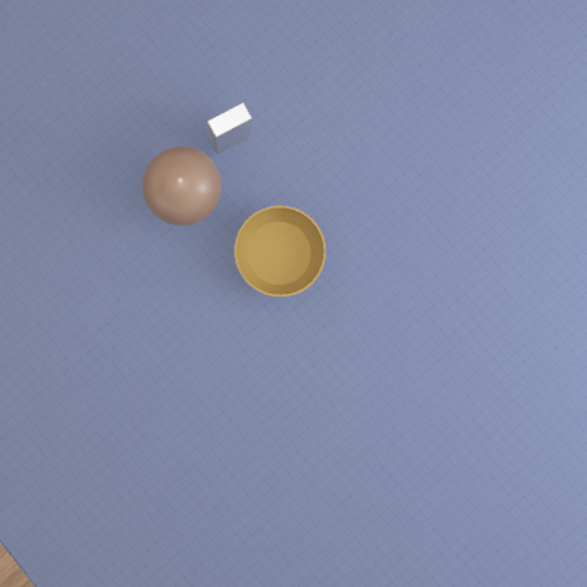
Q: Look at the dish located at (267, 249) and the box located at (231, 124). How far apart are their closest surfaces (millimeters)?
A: ~63 mm
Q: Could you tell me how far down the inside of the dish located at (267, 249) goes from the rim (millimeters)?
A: ~19 mm
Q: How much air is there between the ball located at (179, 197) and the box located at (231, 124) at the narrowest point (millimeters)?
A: ~11 mm
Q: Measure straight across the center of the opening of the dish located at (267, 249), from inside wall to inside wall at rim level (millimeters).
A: ~74 mm
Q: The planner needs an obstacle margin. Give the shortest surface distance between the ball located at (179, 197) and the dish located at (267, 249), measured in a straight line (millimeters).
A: ~28 mm
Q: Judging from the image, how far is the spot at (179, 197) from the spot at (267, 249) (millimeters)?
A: ~102 mm
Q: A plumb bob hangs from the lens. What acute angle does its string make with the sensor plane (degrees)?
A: ~86°
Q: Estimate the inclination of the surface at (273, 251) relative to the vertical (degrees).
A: ~90°
